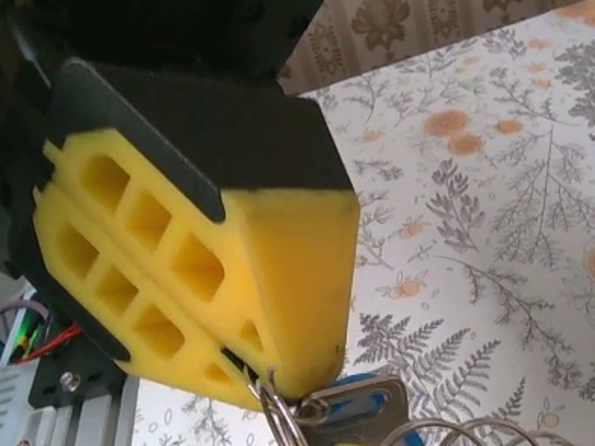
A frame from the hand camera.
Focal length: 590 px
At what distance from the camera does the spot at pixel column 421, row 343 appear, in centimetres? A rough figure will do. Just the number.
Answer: 35
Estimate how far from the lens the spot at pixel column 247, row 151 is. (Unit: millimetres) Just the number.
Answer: 108
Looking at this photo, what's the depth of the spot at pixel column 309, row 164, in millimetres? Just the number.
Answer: 118
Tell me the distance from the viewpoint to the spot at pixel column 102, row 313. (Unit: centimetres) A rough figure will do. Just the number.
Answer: 12
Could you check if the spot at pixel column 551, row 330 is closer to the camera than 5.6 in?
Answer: No
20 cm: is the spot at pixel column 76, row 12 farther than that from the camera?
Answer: No
